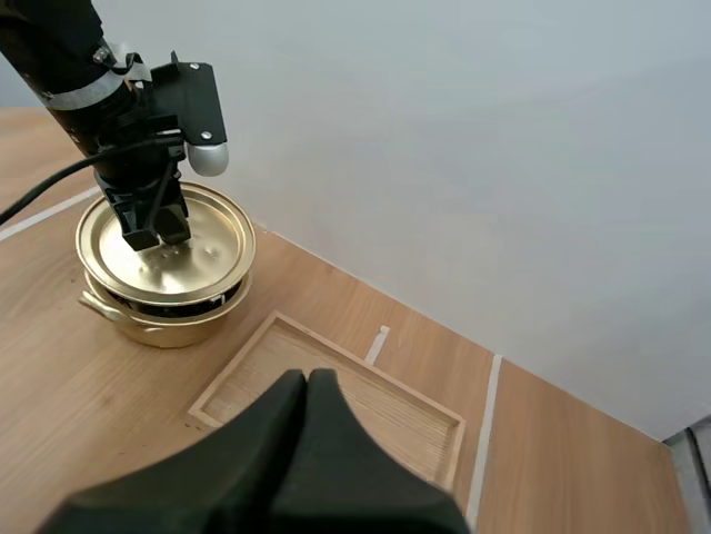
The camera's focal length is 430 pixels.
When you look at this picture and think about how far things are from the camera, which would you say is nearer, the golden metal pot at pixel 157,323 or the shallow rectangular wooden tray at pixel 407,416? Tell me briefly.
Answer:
The golden metal pot.
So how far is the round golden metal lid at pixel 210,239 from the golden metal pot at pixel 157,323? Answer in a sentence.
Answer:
They're about 111 millimetres apart.
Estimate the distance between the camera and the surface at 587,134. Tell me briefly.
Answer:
423 millimetres.
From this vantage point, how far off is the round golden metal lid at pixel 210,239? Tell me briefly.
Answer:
About 468 millimetres.
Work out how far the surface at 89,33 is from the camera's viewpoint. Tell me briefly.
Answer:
Approximately 252 millimetres.
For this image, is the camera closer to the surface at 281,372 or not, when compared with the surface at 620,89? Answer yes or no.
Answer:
no
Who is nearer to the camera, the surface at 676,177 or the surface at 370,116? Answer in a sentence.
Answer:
The surface at 676,177 is nearer the lens.
